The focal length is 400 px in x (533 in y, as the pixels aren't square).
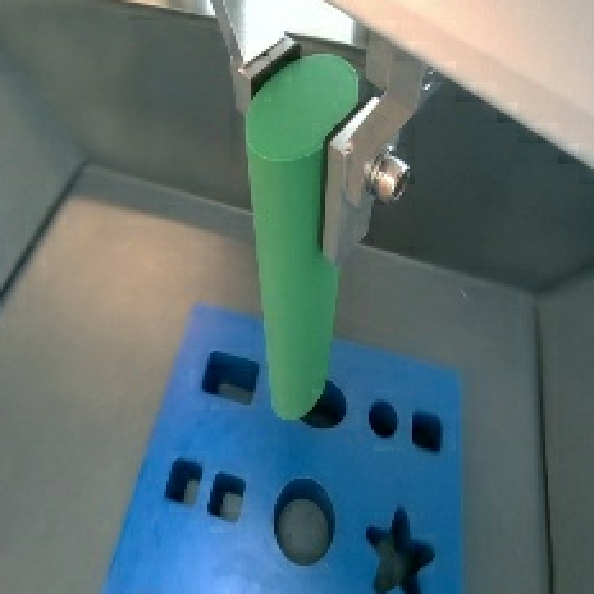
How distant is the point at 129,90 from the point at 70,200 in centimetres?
13.4

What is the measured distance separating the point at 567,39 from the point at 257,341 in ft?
0.949

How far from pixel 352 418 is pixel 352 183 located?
0.220m

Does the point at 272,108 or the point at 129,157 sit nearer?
the point at 272,108

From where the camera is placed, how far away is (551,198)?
360mm

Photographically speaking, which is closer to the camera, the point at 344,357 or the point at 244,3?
the point at 244,3

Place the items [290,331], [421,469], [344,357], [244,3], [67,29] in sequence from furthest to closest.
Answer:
[67,29] → [344,357] → [421,469] → [290,331] → [244,3]

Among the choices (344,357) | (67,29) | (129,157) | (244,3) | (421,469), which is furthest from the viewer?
(129,157)

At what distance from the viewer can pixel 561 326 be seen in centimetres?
38.1

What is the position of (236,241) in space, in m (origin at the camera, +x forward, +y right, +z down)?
(0.441, -0.067, -0.046)

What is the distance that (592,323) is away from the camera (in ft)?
1.173

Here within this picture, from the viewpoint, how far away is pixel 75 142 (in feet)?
1.545

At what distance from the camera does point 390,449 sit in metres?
0.301

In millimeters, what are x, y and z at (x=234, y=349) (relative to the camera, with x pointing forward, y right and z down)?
(332, -52, 33)

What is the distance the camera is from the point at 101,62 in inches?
15.48

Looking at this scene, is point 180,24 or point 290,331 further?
point 180,24

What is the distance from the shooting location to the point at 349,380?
323mm

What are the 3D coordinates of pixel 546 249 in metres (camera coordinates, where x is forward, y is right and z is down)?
(0.387, 0.240, -0.034)

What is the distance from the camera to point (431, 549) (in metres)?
0.276

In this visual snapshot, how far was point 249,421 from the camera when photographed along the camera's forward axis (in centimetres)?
30.8

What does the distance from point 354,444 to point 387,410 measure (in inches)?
1.48

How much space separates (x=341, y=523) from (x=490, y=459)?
0.504ft

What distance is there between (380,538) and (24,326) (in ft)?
1.203
